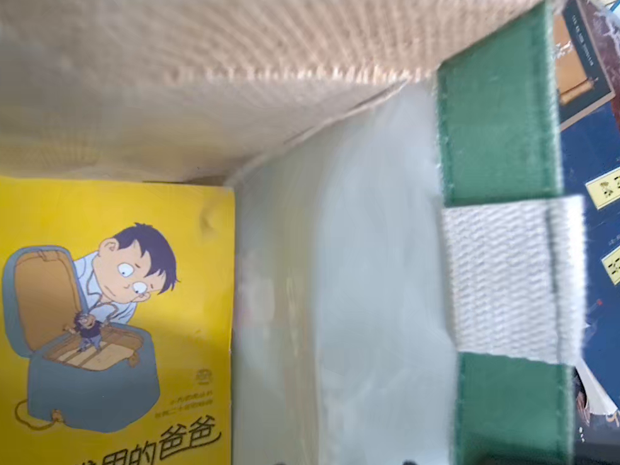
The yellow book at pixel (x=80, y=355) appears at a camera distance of 23.1 centimeters.
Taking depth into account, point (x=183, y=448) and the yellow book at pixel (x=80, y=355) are 7.6 centimeters apart.
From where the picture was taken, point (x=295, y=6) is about 7.2 centimeters away.
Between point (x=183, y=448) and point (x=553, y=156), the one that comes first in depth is point (x=553, y=156).
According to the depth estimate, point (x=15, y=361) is 22.0 centimeters from the camera.
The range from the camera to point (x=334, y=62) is 9.5 centimeters.
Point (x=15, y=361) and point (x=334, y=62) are 21.8 centimeters apart.
